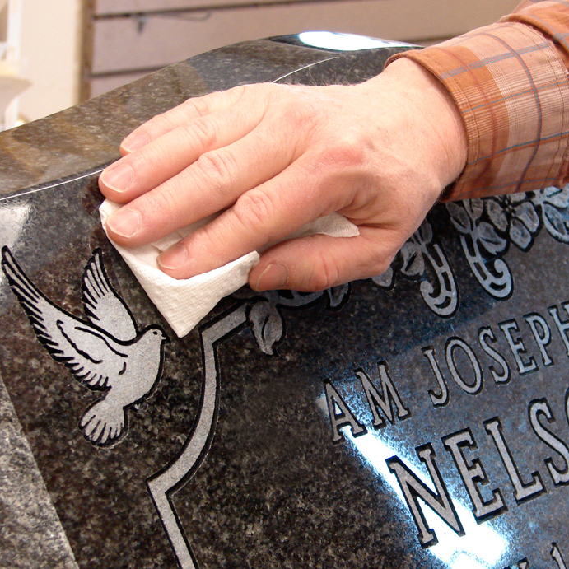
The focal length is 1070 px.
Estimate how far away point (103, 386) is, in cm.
49.9
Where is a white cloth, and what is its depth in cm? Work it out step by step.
Location: (206, 285)
Endpoints: (139, 282), (357, 233)
Size in pixels = sqrt((357 - 139)**2 + (282 - 233)**2) = 223 px
True size ~ 10.5 cm
Distance = focal length * true size / size in pixels = 1070 * 10.5 / 223 = 50.4 cm
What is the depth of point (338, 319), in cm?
58.4
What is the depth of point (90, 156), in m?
0.532
